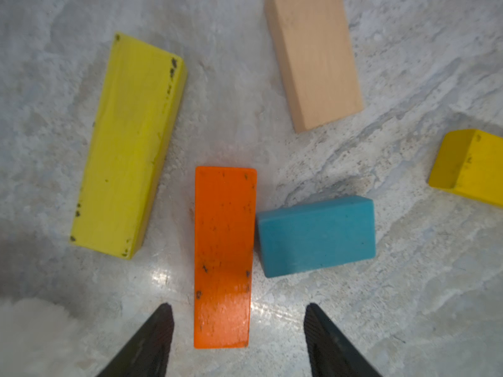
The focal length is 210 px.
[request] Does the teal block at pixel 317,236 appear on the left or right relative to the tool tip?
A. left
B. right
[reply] B.
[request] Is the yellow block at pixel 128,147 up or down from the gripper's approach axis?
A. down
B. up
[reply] B.
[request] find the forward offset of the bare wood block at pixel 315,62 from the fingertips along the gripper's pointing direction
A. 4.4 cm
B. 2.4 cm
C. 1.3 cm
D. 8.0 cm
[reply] A.
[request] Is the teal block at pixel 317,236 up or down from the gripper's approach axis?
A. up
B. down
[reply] A.
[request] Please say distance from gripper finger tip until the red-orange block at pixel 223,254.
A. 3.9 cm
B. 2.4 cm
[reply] B.
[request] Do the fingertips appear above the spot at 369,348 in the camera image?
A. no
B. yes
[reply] B.
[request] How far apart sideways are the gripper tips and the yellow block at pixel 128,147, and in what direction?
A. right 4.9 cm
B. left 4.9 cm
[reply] B.
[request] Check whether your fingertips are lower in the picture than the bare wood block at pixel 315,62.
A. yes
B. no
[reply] A.
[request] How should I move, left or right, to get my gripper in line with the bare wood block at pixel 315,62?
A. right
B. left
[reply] A.
